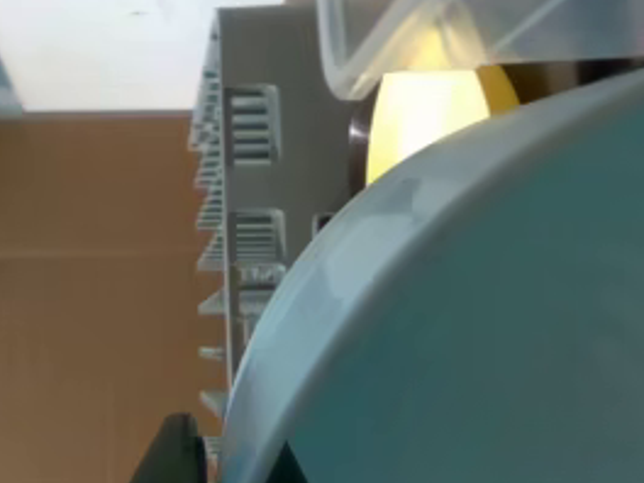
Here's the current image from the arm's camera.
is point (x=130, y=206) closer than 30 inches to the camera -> No.
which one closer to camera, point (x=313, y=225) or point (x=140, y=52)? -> Point (x=313, y=225) is closest.
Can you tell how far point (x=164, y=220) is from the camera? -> Roughly 46.1 inches from the viewpoint.
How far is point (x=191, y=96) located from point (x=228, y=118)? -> Around 23.9 inches.
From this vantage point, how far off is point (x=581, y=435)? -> Roughly 5.9 inches from the viewpoint.
